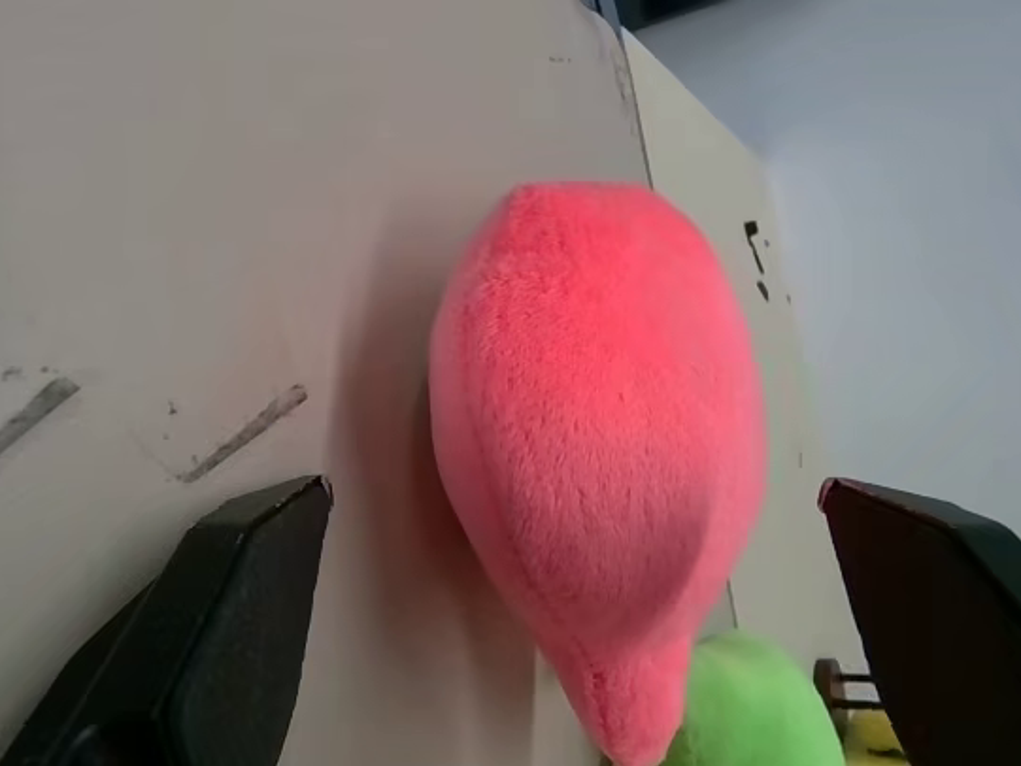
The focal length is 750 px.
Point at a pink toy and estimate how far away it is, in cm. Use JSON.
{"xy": [595, 395], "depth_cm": 10.4}
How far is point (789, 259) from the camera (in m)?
0.63
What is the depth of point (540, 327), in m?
0.10
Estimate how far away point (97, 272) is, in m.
0.09
